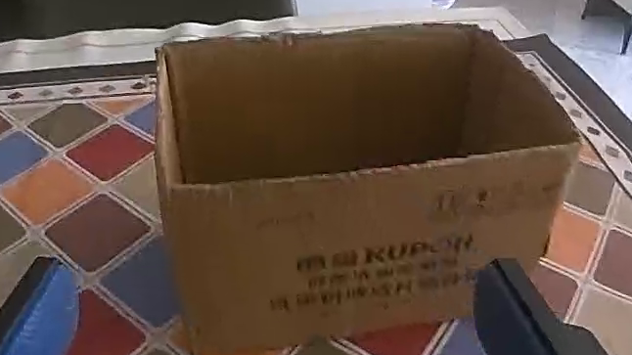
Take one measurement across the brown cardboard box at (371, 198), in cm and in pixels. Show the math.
True size ≈ 19.7 cm
Edge pixels: (354, 31), (385, 326)
Size in the image = sqrt((385 - 354)^2 + (326 - 31)^2) = 297 px
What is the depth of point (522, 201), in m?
0.314
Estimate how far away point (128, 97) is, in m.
0.631
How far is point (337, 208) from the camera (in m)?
0.294
